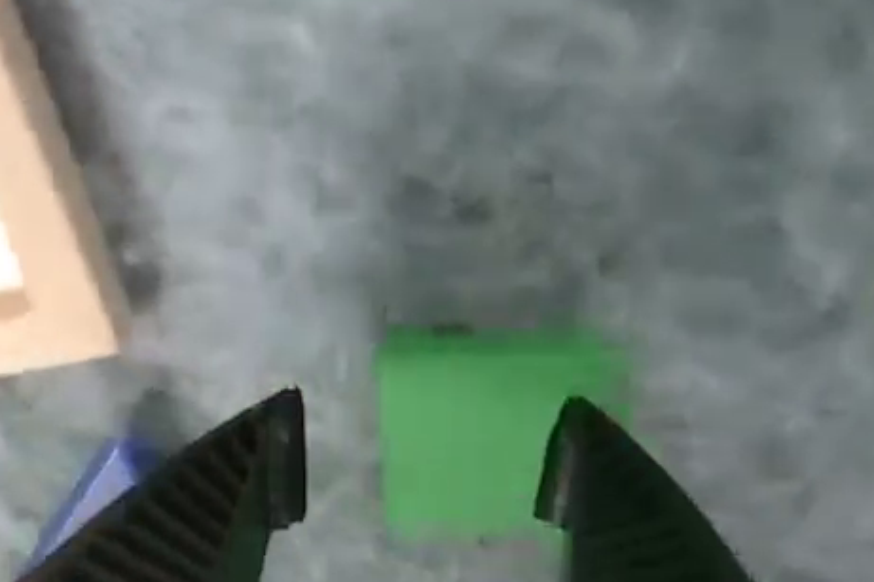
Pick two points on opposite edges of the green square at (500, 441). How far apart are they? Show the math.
Actual size ≈ 3.3 cm
Opposite edges: (500, 332), (500, 535)
Apparent size = 535 - 332 = 203 px
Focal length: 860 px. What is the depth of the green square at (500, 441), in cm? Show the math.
Depth = focal length × actual size / apparent size = 860 × 3.3 / 203 = 14.0 cm
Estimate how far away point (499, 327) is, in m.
0.132
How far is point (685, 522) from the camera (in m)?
0.097
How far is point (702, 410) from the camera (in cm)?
13.6
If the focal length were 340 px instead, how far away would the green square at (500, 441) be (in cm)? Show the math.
Depth = focal length × actual size / apparent size = 340 × 3.3 / 203 = 5.5 cm
